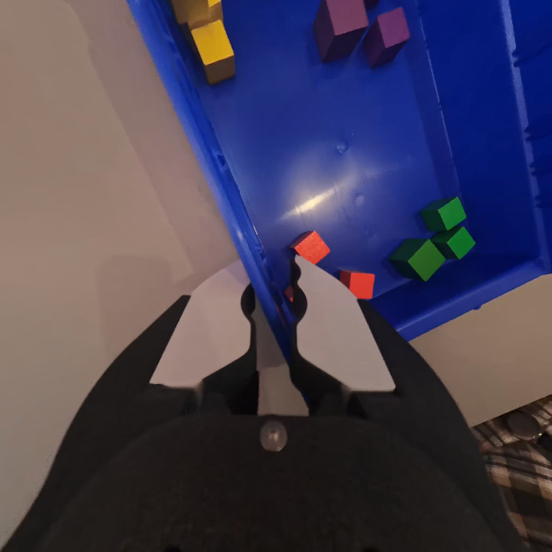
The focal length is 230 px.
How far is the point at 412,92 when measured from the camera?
189 millimetres

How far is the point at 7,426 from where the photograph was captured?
178 millimetres

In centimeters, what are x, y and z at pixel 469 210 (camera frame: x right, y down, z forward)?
(17.3, -5.9, 20.7)

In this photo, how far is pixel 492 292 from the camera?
6.79 inches

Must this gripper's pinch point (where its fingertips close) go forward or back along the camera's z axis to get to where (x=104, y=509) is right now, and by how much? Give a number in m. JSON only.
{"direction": "back", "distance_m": 0.104}

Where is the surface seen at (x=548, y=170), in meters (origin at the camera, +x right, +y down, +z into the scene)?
(0.180, -0.070, 0.153)

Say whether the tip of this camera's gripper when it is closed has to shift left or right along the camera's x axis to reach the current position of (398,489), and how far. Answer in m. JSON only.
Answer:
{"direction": "right", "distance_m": 0.023}

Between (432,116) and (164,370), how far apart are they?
10.32 inches

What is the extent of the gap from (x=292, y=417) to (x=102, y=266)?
18.3 centimetres

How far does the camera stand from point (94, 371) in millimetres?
181

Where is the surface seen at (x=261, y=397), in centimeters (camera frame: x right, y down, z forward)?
(-1.3, 11.0, 21.1)

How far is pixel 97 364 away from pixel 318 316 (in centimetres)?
19.0

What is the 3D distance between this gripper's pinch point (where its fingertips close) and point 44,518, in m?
0.122

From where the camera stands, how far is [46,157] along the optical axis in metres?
0.158

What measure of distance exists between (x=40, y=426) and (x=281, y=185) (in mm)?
269

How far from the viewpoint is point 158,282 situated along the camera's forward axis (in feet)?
0.594

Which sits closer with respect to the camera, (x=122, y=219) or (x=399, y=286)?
(x=122, y=219)

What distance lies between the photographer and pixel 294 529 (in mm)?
38

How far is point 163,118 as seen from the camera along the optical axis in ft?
0.544

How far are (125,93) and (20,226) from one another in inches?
4.63

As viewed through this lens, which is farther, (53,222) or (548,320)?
(548,320)

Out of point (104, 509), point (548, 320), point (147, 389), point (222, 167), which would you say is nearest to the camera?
point (104, 509)

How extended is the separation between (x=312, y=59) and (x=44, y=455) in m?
0.374

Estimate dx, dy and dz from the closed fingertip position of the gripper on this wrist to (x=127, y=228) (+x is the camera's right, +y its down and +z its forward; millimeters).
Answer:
(-110, -26, 29)

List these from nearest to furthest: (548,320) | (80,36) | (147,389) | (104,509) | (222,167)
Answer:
(104,509)
(147,389)
(222,167)
(80,36)
(548,320)

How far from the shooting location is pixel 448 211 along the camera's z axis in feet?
0.615

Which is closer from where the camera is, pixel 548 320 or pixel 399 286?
pixel 399 286
